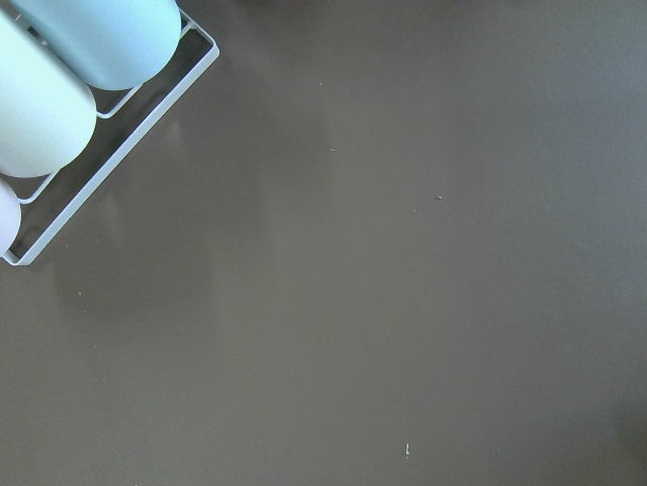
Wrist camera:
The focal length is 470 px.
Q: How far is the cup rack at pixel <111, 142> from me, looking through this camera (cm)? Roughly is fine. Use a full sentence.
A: From the lens, the cup rack at pixel <111, 142> is about 36cm away.
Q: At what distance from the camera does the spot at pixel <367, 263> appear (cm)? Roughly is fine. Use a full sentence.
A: Along the camera's viewing axis, the spot at pixel <367, 263> is 36cm out.
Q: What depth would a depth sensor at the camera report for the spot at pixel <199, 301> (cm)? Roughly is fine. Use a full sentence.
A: The depth of the spot at pixel <199, 301> is 36cm.
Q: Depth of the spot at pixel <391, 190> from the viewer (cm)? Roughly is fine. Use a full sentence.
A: The scene depth at the spot at pixel <391, 190> is 36cm.
